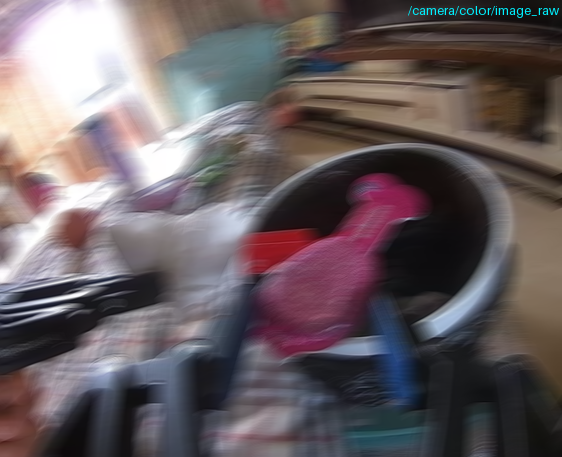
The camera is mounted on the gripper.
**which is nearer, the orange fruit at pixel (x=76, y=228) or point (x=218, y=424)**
Point (x=218, y=424) is closest.

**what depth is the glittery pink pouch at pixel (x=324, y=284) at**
11.4 centimeters from the camera.

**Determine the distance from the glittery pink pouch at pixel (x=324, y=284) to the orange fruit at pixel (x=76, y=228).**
Approximately 55.8 centimeters.

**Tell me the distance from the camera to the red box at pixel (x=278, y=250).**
Approximately 20.7 centimeters.

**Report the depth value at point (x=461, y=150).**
Approximately 94.2 centimeters.

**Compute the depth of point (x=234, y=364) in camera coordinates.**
Around 8.2 centimeters.

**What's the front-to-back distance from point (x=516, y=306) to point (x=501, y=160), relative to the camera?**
Approximately 30.5 centimeters.

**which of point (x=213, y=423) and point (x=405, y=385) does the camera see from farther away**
Point (x=213, y=423) is further away.

